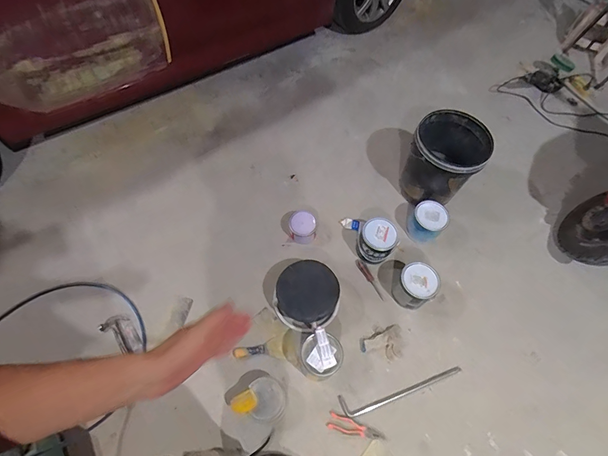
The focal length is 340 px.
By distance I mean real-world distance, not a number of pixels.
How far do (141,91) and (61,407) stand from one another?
5.531 feet

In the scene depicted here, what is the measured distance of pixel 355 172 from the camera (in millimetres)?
1679

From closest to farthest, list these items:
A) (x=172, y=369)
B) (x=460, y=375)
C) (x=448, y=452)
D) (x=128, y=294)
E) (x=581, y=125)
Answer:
(x=172, y=369) → (x=448, y=452) → (x=460, y=375) → (x=128, y=294) → (x=581, y=125)

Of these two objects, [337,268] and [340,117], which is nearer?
[337,268]

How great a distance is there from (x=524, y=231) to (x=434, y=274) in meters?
0.594

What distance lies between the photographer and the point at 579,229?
1532mm

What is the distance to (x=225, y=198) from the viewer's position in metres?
1.692

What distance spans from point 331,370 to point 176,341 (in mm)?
898

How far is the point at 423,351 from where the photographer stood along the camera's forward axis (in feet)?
4.433

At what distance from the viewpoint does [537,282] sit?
1452 mm

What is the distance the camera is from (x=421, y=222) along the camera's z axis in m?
1.489

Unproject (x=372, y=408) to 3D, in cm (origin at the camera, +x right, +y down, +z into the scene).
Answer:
(25.3, 66.2, 125.8)

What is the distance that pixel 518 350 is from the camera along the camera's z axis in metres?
1.352

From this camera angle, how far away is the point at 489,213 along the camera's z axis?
1.634 meters

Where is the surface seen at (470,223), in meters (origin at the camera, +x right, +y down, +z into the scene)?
(0.779, -0.021, 1.599)

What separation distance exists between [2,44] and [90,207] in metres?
0.722

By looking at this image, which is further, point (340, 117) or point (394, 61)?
point (394, 61)

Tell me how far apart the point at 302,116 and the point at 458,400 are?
1524 millimetres

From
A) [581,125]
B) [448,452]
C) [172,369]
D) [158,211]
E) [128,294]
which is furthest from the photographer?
[581,125]

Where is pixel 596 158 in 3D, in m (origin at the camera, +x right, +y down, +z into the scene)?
(1.547, -0.369, 1.814)

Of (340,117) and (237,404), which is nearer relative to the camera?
(237,404)

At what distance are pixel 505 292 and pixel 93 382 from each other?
151.7cm

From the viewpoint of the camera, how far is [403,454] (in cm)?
118.6
